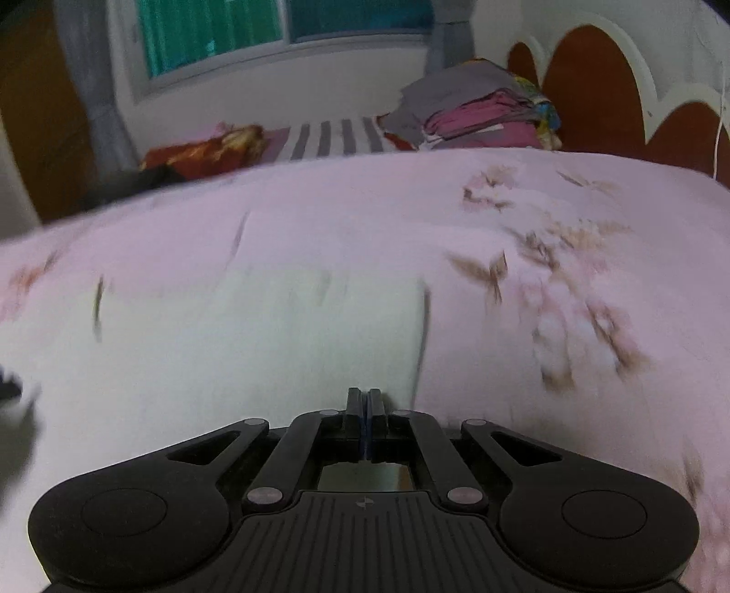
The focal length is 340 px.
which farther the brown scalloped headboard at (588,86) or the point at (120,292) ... The brown scalloped headboard at (588,86)
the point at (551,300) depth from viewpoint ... 198 millimetres
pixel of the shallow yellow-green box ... Not in view
